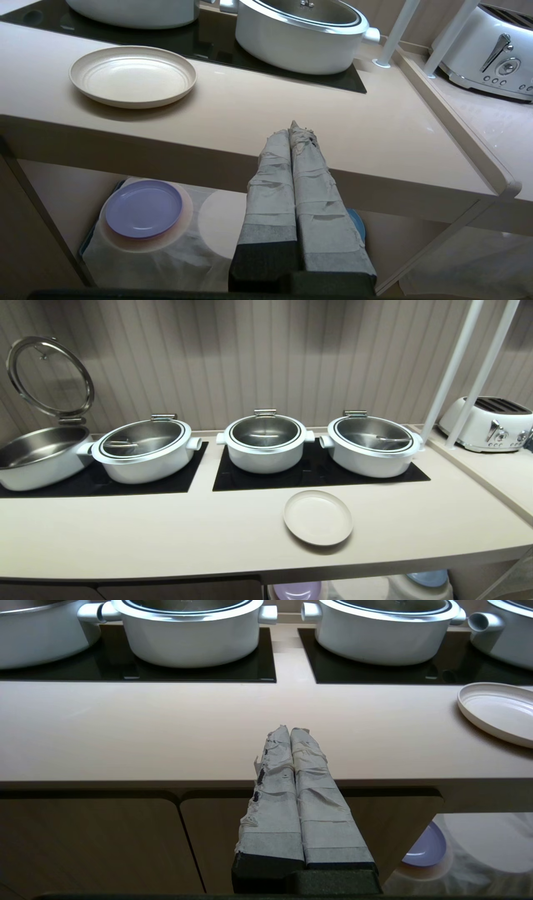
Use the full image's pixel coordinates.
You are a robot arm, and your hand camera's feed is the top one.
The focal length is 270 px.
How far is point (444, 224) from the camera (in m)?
0.540
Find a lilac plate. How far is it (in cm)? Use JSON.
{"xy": [144, 208], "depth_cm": 75.1}
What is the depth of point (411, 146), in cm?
49.3
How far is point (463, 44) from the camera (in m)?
0.745
